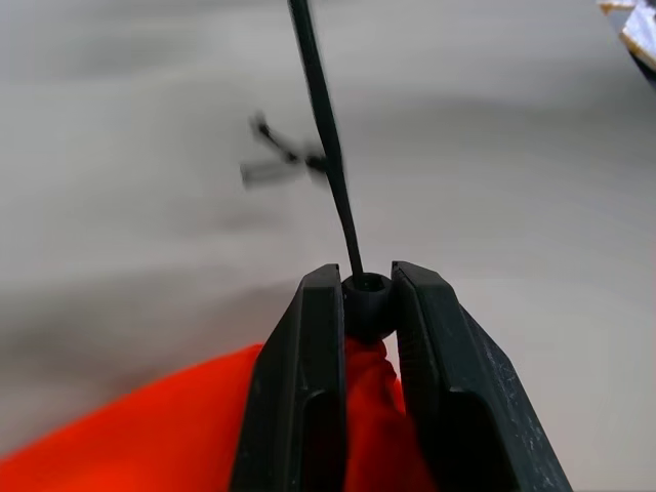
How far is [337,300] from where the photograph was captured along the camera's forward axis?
76mm

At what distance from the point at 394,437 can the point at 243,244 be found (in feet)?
0.233

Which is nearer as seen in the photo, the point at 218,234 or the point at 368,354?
the point at 368,354

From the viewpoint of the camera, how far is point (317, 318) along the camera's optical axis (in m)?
0.071

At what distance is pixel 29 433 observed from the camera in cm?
9.3

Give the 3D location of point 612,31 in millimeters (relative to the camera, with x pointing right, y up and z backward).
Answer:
(147, 112, -207)

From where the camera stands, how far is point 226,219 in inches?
5.11

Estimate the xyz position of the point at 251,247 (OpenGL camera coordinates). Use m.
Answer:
(-0.023, 0.000, -0.125)

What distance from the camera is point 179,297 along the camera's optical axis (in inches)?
4.53

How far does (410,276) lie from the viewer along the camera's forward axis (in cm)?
8.7

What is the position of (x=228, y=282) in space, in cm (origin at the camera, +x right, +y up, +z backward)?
(-2.9, -1.1, -11.9)

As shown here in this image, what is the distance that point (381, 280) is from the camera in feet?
0.311

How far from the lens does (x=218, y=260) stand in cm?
12.3

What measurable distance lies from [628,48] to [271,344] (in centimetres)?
23.5

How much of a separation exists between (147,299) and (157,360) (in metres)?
0.020

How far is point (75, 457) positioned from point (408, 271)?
8.4cm

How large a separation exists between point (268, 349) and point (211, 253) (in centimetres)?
6.0

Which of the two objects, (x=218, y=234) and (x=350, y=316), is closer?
(x=350, y=316)

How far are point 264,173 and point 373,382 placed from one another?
7.8cm

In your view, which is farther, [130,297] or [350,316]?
[130,297]

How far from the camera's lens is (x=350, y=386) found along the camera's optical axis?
8.9 cm
